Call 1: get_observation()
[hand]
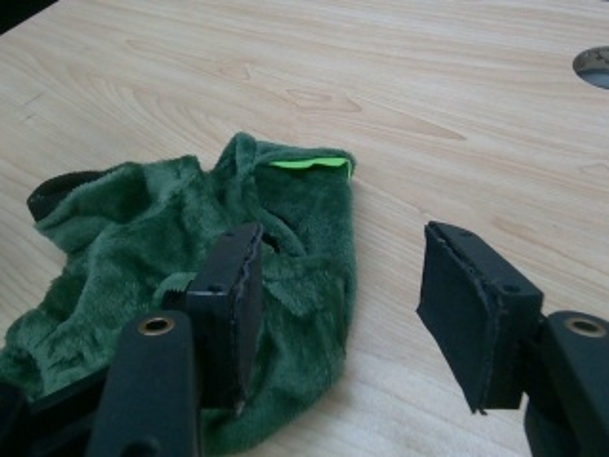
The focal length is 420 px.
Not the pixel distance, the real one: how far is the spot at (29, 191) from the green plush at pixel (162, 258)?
Close to 0.148m.

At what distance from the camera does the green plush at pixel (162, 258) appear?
It's roughly 0.204m from the lens.

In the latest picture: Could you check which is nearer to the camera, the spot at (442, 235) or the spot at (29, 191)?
The spot at (442, 235) is closest.

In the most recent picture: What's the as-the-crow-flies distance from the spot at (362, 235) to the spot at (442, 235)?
My estimate is 0.127m.

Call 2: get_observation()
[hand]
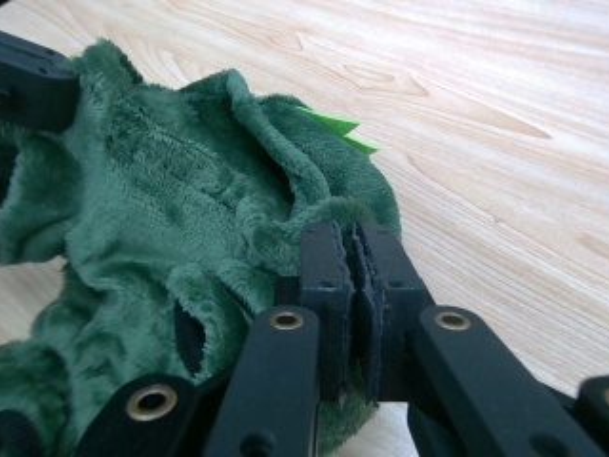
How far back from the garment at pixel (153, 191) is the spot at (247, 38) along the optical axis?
The gap is 0.171m.

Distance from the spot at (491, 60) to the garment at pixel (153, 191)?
0.225m or so.

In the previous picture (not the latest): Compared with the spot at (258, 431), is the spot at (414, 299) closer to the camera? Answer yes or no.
No

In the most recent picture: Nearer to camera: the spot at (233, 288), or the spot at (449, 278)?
It looks like the spot at (233, 288) is nearer.

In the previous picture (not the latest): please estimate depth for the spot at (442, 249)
0.090m.

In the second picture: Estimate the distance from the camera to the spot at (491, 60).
Around 0.256m.

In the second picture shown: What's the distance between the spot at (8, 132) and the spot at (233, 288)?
Just about 0.110m.

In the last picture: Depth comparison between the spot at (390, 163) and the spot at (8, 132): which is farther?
It's the spot at (390, 163).

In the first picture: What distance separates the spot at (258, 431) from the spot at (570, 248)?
~0.165m

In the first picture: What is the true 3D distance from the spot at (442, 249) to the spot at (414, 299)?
Estimated: 0.111m.

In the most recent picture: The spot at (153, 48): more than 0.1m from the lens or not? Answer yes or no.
Yes

